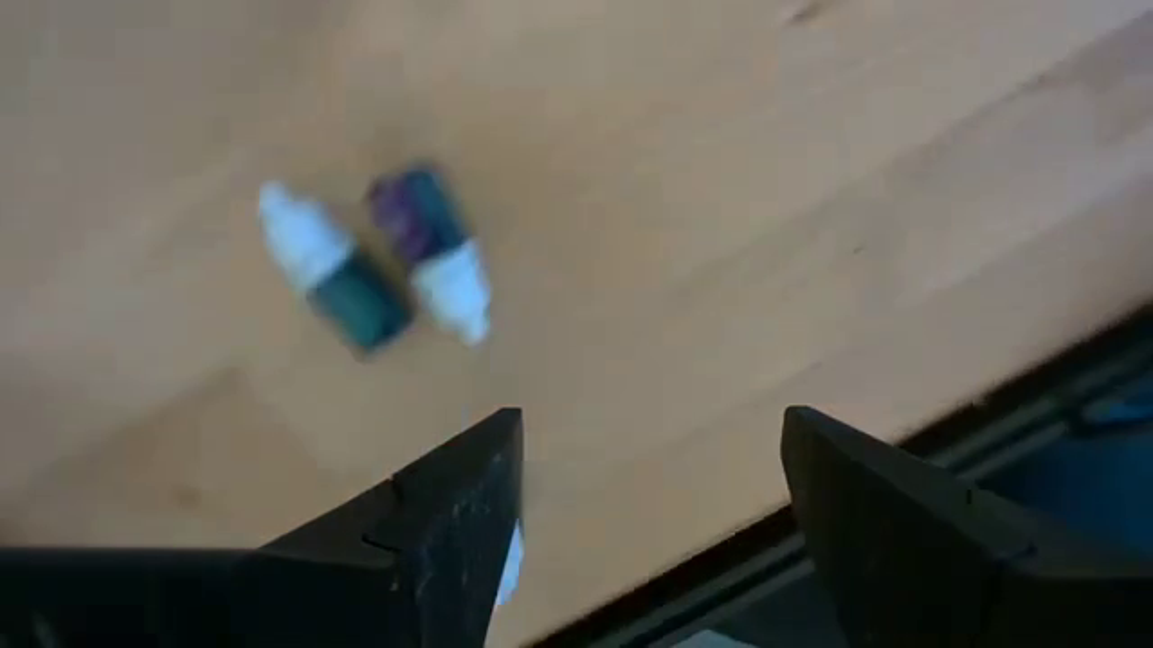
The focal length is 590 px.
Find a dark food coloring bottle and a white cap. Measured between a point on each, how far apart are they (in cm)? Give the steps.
Dark food coloring bottle: at (330, 272), depth ≈ 16.0 cm
White cap: at (310, 243), depth ≈ 16.0 cm
Difference across the image ≈ 1.0 cm
Depth difference = 16.0 − 16.0 = 0.0 cm
Straight-line distance = √(difference across the image² + depth difference²) = √(1.0² + 0.0²) = 1.0 cm
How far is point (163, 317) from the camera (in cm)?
17.0
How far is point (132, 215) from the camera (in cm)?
16.1
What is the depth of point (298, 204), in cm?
16.7
